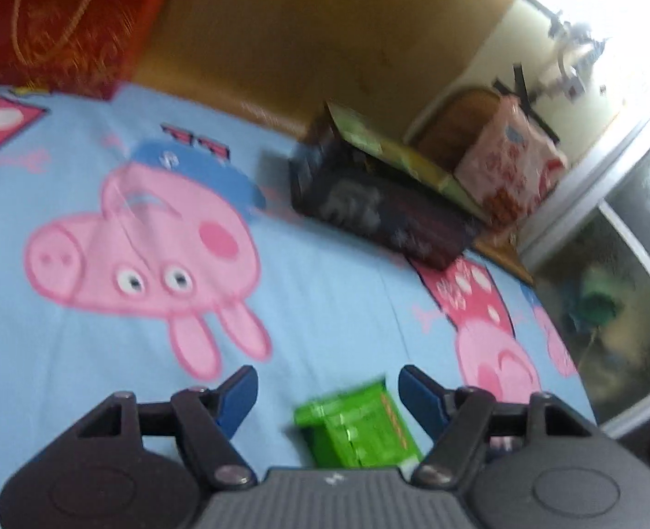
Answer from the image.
z offset point x=572, y=112 from point x=484, y=488: 45.8 cm
z offset point x=545, y=253 from point x=221, y=146: 36.6 cm
z offset point x=558, y=281 from point x=406, y=355: 40.8 cm
